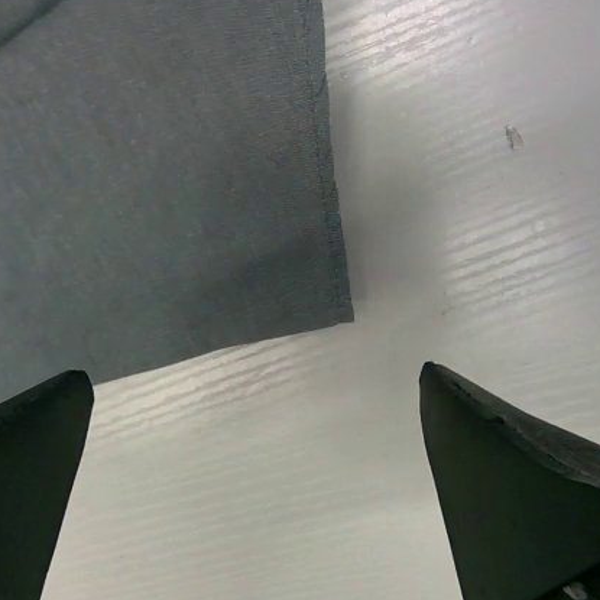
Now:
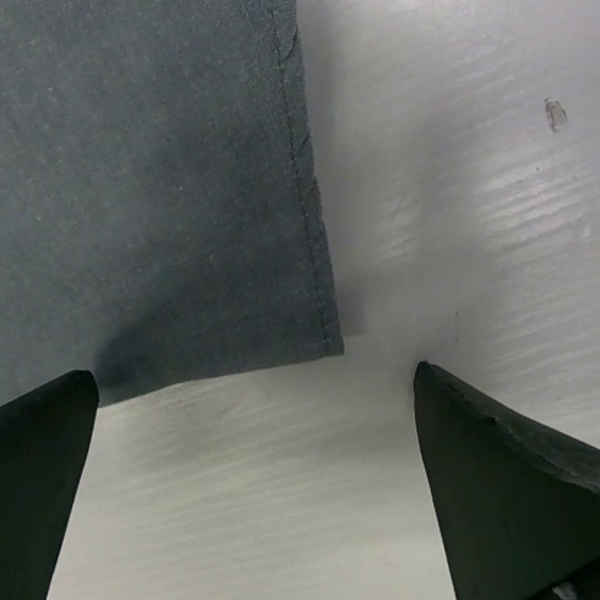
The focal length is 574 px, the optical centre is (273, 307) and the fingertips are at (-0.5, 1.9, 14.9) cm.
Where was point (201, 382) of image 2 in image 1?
[240, 347]
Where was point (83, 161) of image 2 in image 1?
[159, 168]
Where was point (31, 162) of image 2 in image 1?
[118, 169]
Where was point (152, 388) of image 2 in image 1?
[200, 352]
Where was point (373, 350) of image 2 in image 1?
[375, 318]
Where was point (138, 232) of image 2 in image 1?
[197, 224]
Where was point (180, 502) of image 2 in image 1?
[213, 456]
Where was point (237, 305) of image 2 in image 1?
[271, 282]
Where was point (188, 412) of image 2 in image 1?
[223, 376]
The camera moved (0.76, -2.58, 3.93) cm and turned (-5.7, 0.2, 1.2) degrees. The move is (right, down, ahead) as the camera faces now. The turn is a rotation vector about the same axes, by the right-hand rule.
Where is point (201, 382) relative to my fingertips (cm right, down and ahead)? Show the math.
Match in image 1: (240, 347)
Lens distortion: small
Corrected for the turn = (240, 347) rotated by (5.7, -0.2, -1.2) degrees = (238, 291)
Shift in y = 291 - 382 = -91 px
Pixels from centre = 291 - 307 = -16 px
Depth = (focal length × move down - pixels from centre × move ahead) / shift = (574 × (-2.58) - (-16) × 3.93) / (-91) = (-1480.92 - (-62.88)) / (-91) = -1418.04 / (-91) = 15.6 cm
Right of the camera = (x - centre x) × depth / focal length = (201 - 273) × 15.6 / 574 = -2.0 cm
Down from the camera = (y - centre y) × depth / focal length = (382 - 307) × 15.6 / 574 = 2.0 cm
Offset = (right, down, depth) - fingertips = (-2.0, 2.0, 15.6) - (-0.5, 1.9, 14.9) = (-1.5, 0.1, 0.7) cm
Would the fingertips close on that exact spot? yes
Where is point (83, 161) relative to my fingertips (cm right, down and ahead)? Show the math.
Match in image 1: (159, 168)
Lens distortion: small
Corrected for the turn = (159, 168) rotated by (5.7, -0.2, -1.2) degrees = (150, 108)
Shift in x = 150 - 83 = 67 px
Pixels from centre = 150 - 273 = -123 px
Depth = (focal length × move right - pixels from centre × move ahead) / shift = (574 × 0.76 - (-123) × 3.93) / 67 = (436.24 - (-483.39)) / 67 = 919.63 / 67 = 13.7 cm
Right of the camera = (x - centre x) × depth / focal length = (83 - 273) × 13.7 / 574 = -4.5 cm
Down from the camera = (y - centre y) × depth / focal length = (161 - 307) × 13.7 / 574 = -3.5 cm
Offset = (right, down, depth) - fingertips = (-4.5, -3.5, 13.7) - (-0.5, 1.9, 14.9) = (-4.0, -5.4, -1.2) cm
Would the fingertips close on that exact spot? no
